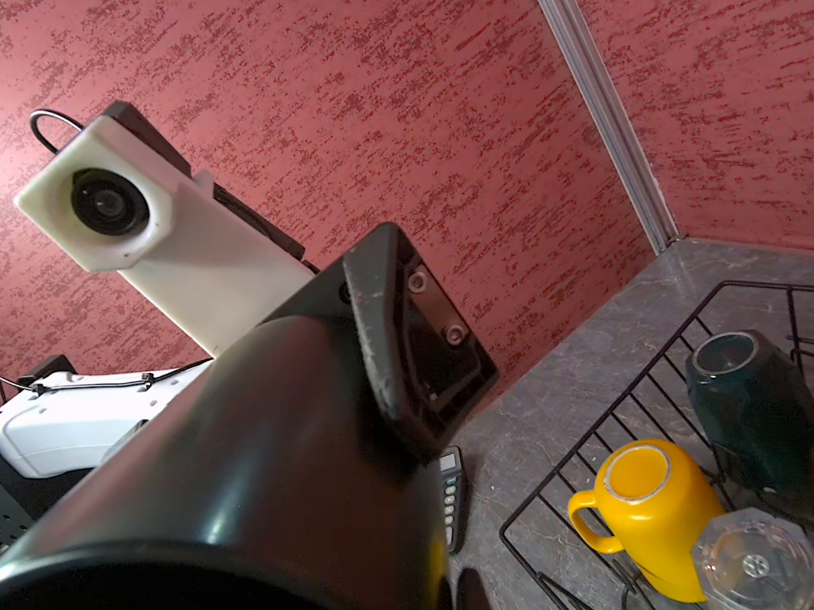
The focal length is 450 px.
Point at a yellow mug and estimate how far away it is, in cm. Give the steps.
Position in the image: (656, 500)
Endpoints: (631, 558), (695, 461)
Span in pixels = sqrt((695 - 631)^2 + (558 - 461)^2) = 116 px
Actual span ≈ 8.5 cm
Distance from the camera = focal length * actual span / span in pixels = 450 * 8.5 / 116 = 33.0 cm
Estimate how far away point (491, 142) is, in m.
0.720
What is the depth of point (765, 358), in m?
0.341
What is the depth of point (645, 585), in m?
0.414
